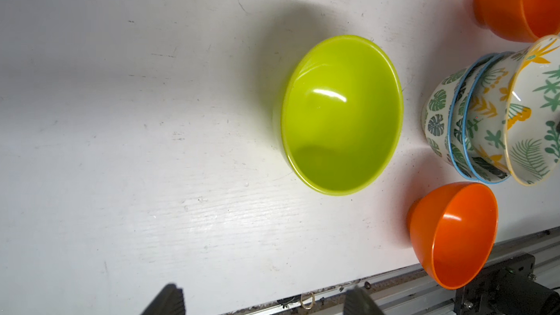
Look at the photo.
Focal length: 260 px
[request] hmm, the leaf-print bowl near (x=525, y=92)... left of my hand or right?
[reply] right
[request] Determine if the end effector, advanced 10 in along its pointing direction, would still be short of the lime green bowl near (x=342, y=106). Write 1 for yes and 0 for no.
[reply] 0
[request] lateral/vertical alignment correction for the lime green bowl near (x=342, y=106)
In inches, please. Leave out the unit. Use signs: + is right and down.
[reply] 2.7, -0.5
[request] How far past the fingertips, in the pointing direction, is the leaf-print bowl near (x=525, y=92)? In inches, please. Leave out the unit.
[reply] 7.7
